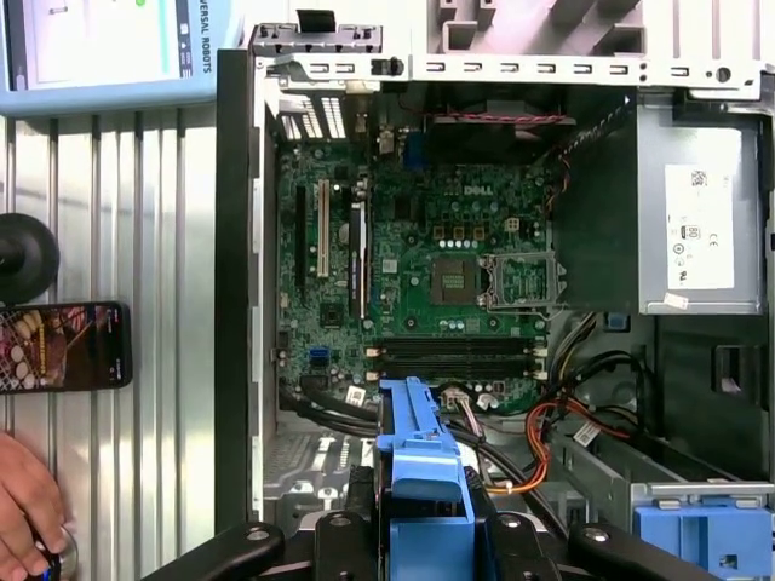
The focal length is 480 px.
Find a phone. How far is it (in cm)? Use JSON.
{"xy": [74, 345], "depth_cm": 43.0}
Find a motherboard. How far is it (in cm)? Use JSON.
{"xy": [418, 271], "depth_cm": 43.4}
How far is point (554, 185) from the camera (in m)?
0.436
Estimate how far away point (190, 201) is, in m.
0.446
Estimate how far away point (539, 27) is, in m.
0.450
